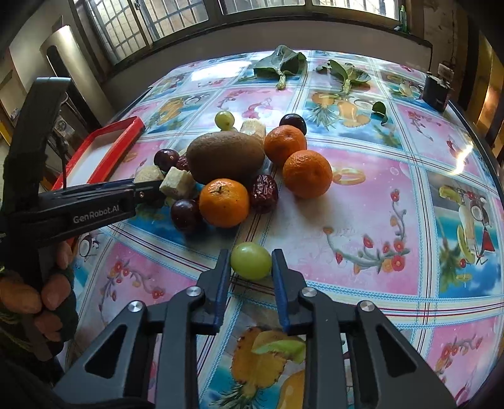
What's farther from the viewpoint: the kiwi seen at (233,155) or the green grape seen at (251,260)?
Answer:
the kiwi
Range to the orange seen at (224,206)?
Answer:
roughly 126 millimetres
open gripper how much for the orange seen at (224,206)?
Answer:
roughly 35 millimetres
